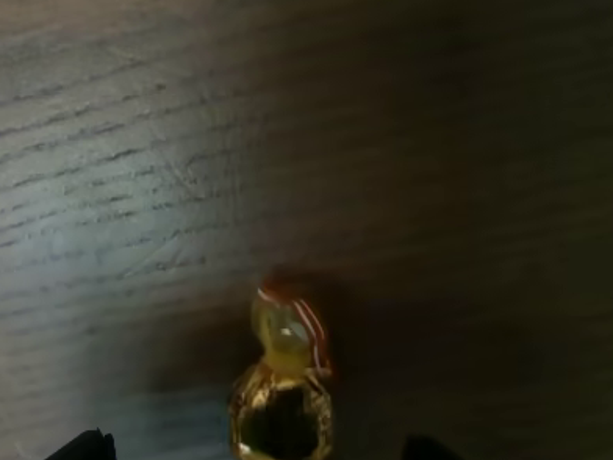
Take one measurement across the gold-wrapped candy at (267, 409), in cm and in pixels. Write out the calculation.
Physical size ~ 2.0 cm
Endpoints: (230, 409), (330, 409)
Size in pixels = 330 - 230 = 100 px
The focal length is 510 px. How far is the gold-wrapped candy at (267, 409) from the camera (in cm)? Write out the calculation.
Distance = focal length * physical size / size in pixels = 510 * 2.0 / 100 = 10.2 cm
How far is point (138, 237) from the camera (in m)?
0.108
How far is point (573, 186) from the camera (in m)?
0.108
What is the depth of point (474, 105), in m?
0.104
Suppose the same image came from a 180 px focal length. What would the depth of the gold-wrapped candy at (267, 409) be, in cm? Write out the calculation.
Distance = focal length * physical size / size in pixels = 180 * 2.0 / 100 = 3.6 cm
